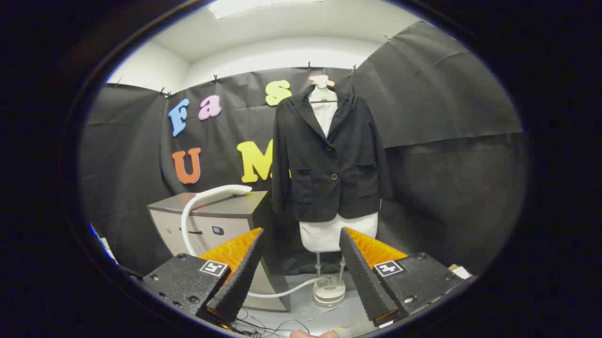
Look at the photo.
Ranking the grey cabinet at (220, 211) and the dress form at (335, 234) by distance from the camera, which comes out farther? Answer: The dress form.
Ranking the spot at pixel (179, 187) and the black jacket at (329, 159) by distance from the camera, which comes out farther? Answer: The spot at pixel (179, 187).
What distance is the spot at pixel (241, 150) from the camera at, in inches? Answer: 38.7 in.
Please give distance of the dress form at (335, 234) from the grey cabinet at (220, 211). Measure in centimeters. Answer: 44.9 cm.
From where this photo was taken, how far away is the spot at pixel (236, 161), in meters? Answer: 0.990 m.
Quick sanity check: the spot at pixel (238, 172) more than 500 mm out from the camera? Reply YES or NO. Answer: YES.
